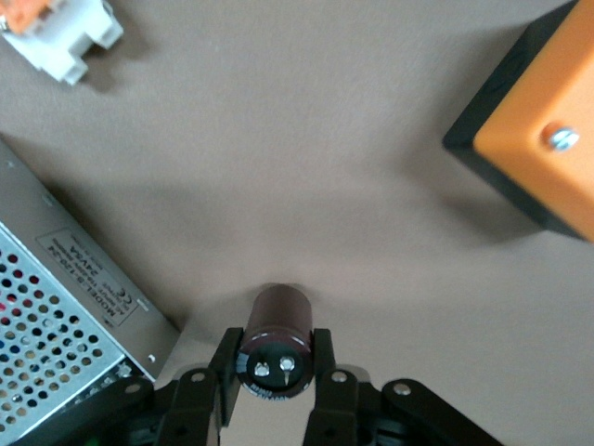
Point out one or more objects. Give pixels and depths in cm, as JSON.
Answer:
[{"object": "dark capacitor", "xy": [276, 339], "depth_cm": 13.3}]

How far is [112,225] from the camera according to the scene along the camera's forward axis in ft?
0.563

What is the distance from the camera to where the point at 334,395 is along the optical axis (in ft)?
0.354

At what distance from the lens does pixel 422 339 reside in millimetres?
193

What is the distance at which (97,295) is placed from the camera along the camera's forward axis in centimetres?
14.9

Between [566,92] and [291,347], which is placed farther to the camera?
[291,347]

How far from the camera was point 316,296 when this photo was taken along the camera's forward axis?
185mm

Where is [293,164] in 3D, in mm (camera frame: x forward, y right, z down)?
(170, -3, -29)

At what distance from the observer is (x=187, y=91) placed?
16.1cm

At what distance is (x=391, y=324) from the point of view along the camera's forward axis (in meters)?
0.190

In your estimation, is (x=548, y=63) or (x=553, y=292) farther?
(x=553, y=292)

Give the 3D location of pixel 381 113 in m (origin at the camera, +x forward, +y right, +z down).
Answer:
(0.167, 0.038, -0.053)

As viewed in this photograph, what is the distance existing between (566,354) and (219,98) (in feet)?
0.750

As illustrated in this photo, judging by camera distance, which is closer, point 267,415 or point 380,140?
point 380,140

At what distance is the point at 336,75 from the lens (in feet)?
0.534

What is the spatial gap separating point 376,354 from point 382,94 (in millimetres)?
133

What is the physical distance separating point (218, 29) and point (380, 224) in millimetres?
116
